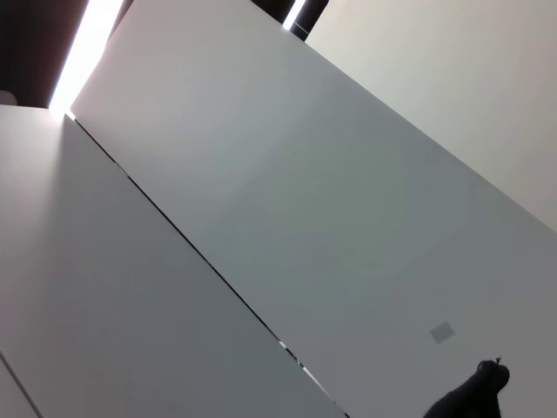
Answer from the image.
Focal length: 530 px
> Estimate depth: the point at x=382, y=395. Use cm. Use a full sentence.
The point at x=382, y=395 is at a depth of 74.6 cm.
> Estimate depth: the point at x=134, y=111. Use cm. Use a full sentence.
The point at x=134, y=111 is at a depth of 98.0 cm.
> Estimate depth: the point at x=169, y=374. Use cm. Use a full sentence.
The point at x=169, y=374 is at a depth of 65.2 cm.
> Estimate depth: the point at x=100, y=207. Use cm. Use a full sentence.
The point at x=100, y=207 is at a depth of 86.5 cm.
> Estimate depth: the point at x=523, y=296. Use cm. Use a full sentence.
The point at x=523, y=296 is at a depth of 67.1 cm.
